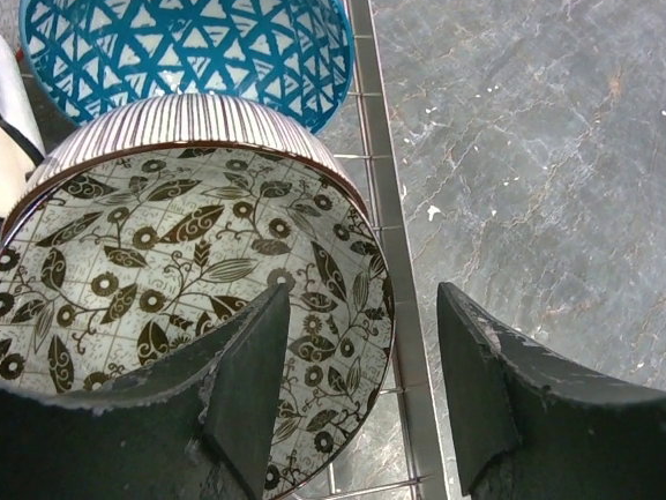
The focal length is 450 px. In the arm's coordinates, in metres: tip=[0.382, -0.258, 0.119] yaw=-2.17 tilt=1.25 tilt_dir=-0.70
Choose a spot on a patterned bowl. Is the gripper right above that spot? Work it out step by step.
Patterned bowl: at (180, 204)
Spot straight below the gripper: (360, 280)
Gap right in the picture ≈ -0.059 m
Gap up in the picture ≈ 0.023 m
Picture right, in the arm's axes = (cos(yaw), sin(yaw)) = (cos(-2.17), sin(-2.17)) = (-0.564, -0.826)
Picture up, in the arm's axes = (-sin(yaw), cos(yaw)) = (0.826, -0.564)
Move = gap right × picture right + gap up × picture up = -0.059 × (-0.564, -0.826) + 0.023 × (0.826, -0.564) = (0.052, 0.036) m
Target = tip + move = (0.382, -0.258) + (0.052, 0.036) = (0.434, -0.222) m
Length of the move = √(0.052² + 0.036²) = 0.063 m
Lined up (within 0.02 m)? 0.063 ≥ 0.02, so no
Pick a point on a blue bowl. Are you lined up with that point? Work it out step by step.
Blue bowl: at (126, 23)
Spot straight below the gripper: (360, 280)
Gap right in the picture ≈ -0.094 m
Gap up in the picture ≈ 0.108 m
Picture right, in the arm's axes = (cos(yaw), sin(yaw)) = (cos(-2.17), sin(-2.17)) = (-0.564, -0.826)
Picture up, in the arm's axes = (-sin(yaw), cos(yaw)) = (0.826, -0.564)
Move = gap right × picture right + gap up × picture up = -0.094 × (-0.564, -0.826) + 0.108 × (0.826, -0.564) = (0.142, 0.017) m
Target = tip + move = (0.382, -0.258) + (0.142, 0.017) = (0.524, -0.241) m
Length of the move = √(0.142² + 0.017²) = 0.143 m
Lined up (within 0.02 m)? 0.143 ≥ 0.02, so no
